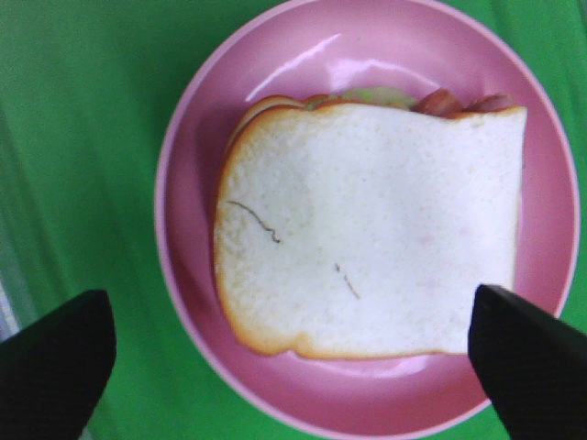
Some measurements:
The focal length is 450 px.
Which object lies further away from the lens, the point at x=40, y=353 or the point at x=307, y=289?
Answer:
the point at x=307, y=289
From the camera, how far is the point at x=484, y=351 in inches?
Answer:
approx. 4.5 inches
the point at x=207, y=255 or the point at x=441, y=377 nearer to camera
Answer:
the point at x=207, y=255
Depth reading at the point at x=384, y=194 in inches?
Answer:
approx. 7.4 inches
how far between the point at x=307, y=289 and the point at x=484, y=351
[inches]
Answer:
approx. 3.1 inches
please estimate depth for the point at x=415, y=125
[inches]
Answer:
approx. 7.4 inches
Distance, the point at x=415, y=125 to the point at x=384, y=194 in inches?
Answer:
approx. 1.2 inches
